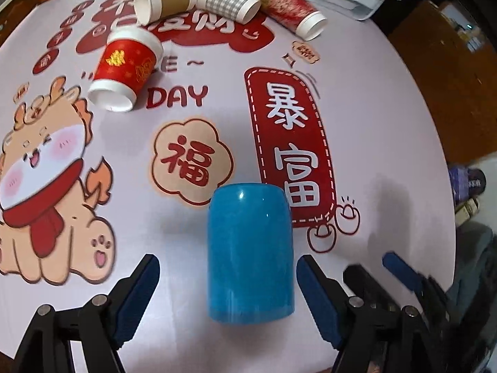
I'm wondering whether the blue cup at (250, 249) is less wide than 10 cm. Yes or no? Yes
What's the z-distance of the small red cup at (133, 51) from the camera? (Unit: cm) 15.8
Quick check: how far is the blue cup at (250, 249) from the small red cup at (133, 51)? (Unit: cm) 21.4
